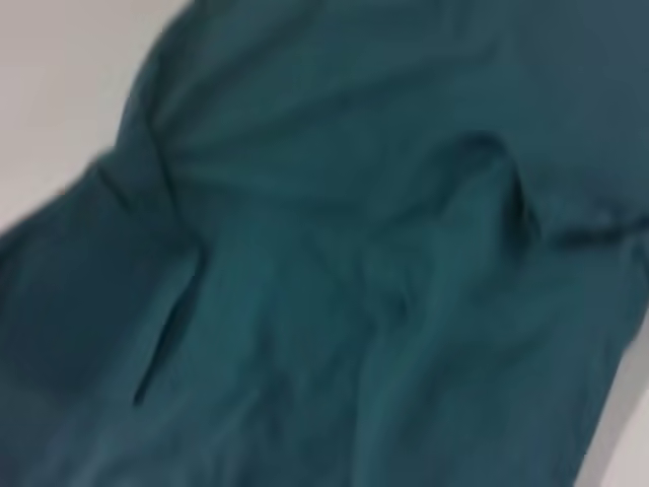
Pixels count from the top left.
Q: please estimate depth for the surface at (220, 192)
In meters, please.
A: 0.416
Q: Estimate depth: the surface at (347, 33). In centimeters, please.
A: 48.1
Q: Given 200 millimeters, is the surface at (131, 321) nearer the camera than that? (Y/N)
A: N
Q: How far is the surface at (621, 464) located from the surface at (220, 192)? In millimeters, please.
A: 281
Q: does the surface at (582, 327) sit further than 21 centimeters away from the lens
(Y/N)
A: Y
